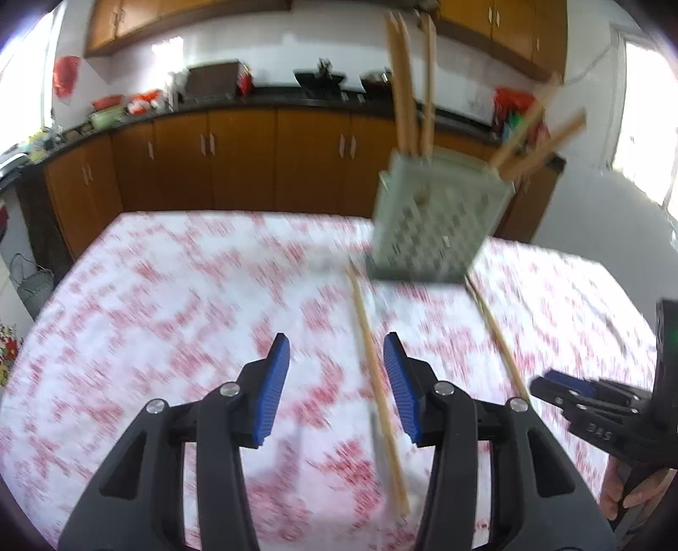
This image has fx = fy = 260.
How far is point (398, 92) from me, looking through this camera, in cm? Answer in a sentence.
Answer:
Seen from the camera, point (398, 92) lies at a depth of 14.5 centimeters.
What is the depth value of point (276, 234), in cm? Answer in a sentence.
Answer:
Point (276, 234) has a depth from the camera of 33.9 centimeters.
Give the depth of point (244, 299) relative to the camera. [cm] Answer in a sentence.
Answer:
From where the picture was taken, point (244, 299) is about 24.3 centimeters away.
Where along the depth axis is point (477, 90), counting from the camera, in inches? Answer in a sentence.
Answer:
Seen from the camera, point (477, 90) lies at a depth of 54.8 inches.
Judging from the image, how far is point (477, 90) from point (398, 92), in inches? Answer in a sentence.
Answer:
Going straight from point (477, 90) to point (398, 92) covers 81.4 inches.
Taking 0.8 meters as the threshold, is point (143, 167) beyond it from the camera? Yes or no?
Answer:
Yes
